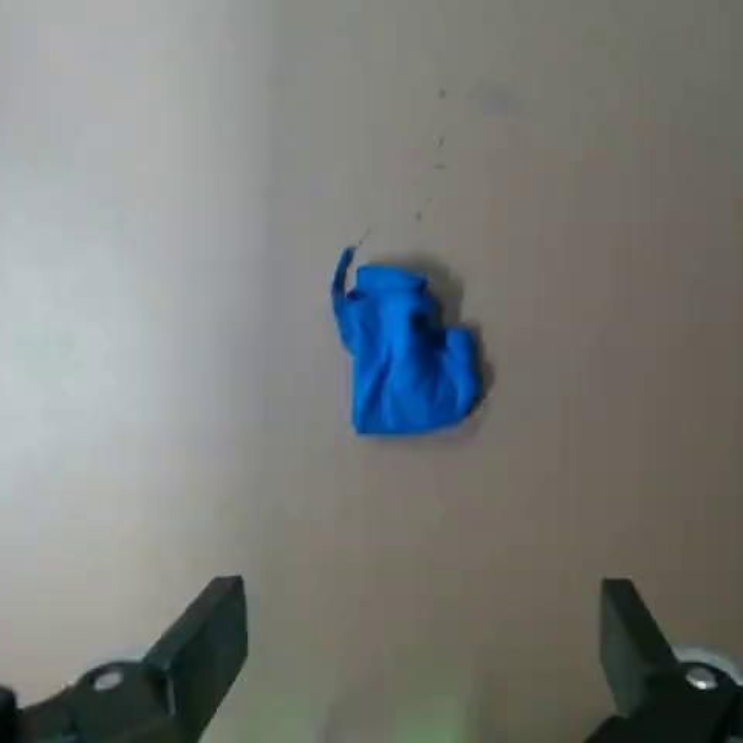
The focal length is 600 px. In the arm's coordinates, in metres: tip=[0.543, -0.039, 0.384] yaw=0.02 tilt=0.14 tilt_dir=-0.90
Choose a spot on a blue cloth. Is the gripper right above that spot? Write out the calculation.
Blue cloth: pixel (415, 367)
Going straight down, the gripper lands at: (415, 347)
Gap right in the image ≈ 0.000 m
Gap up in the image ≈ -0.017 m
Image right, in the arm's axes = (cos(yaw), sin(yaw)) = (cos(0.02), sin(0.02)) = (1.000, 0.020)
Image up, in the arm's axes = (-sin(yaw), cos(yaw)) = (-0.020, 1.000)
Move = gap right · image right + gap up · image up = 0.000 · (1.000, 0.020) + (-0.017) · (-0.020, 1.000) = (0.000, -0.017) m
New position = tip + move = (0.543, -0.039) + (0.000, -0.017) = (0.543, -0.056) m
Distance to move = √(0.000² + (-0.017)²) = 0.017 m
Lined up (within 0.02 m)? 0.017 < 0.02, so yes
